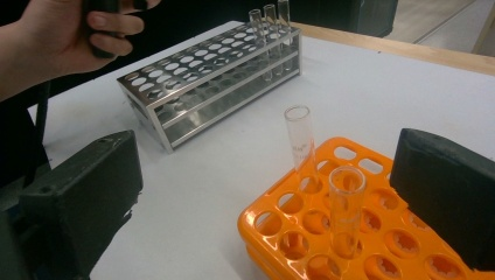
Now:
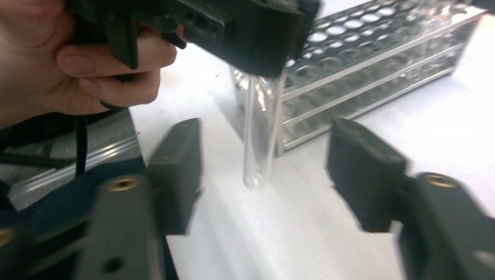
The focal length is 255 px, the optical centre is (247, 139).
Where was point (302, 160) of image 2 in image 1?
[187, 152]
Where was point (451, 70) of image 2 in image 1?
[298, 71]
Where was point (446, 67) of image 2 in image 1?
[293, 69]
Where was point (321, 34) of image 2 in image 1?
[191, 56]
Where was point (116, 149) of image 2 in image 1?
hidden
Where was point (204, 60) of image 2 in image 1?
[114, 90]
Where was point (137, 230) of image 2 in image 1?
on the gripper
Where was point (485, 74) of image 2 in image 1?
[322, 71]
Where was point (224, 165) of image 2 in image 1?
hidden
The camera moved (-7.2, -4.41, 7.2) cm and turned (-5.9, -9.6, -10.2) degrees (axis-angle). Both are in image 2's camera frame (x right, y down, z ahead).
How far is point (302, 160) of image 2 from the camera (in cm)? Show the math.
In image 1: (187, 152)
Lens distortion: small
Without the rotation = (187, 152) rotated by (5.9, 9.6, 10.2) degrees = (232, 119)
Disparity in x = 232 - 302 = -70 px
Pixels from centre = 232 - 247 = -15 px
Depth = (focal length * move right - pixels from centre * move ahead) / disparity = (255 * (-7.2) - (-15) * 7.2) / (-70) = (-1836 - (-108)) / (-70) = -1728 / (-70) = 24.7 cm
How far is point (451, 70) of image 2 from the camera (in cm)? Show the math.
In image 1: (298, 71)
Lens distortion: small
Without the rotation = (298, 71) rotated by (5.9, 9.6, 10.2) degrees = (362, 53)
Disparity in x = 362 - 451 = -89 px
Pixels from centre = 362 - 247 = 115 px
Depth = (focal length * move right - pixels from centre * move ahead) / disparity = (255 * (-7.2) - 115 * 7.2) / (-89) = (-1836 - 828) / (-89) = -2664 / (-89) = 29.9 cm
